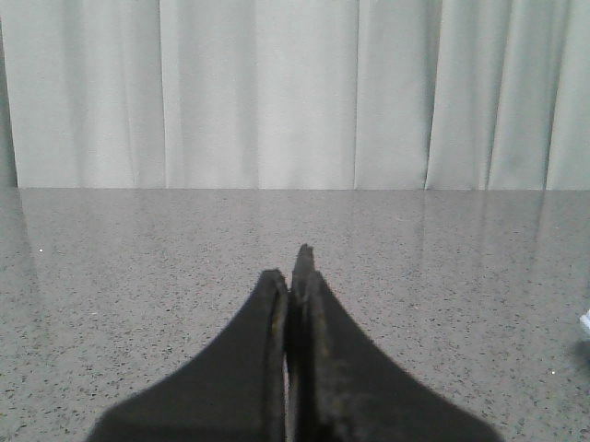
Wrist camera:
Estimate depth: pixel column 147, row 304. 0.374 m
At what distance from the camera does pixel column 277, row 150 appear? 0.746 m
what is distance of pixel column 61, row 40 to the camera 0.691 m
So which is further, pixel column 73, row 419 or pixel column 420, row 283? pixel column 420, row 283
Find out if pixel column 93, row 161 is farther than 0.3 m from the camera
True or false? true
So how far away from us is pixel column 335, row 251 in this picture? 0.486 m
